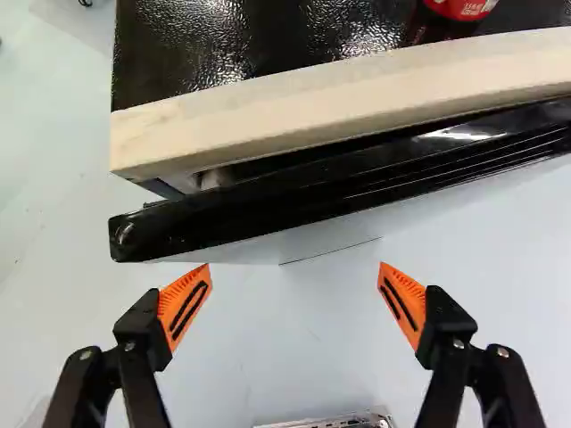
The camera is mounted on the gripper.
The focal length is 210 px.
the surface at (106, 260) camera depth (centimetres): 92.7
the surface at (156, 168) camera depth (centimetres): 14.4
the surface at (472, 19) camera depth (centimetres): 14.6
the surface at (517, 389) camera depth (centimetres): 8.3
